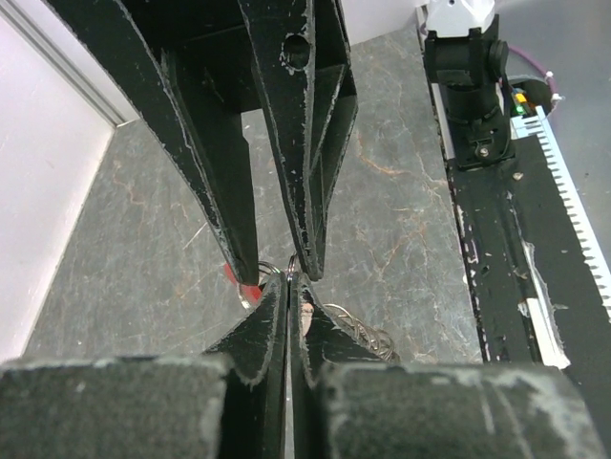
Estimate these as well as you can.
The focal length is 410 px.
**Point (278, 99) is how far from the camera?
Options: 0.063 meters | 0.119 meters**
0.119 meters

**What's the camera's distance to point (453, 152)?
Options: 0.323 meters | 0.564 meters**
0.564 meters

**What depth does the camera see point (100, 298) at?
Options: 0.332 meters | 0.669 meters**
0.669 meters

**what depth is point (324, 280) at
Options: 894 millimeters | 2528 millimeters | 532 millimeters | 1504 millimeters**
532 millimeters

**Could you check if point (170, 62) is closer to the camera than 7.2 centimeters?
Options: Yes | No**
No

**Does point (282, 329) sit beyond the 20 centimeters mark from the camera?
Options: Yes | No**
No

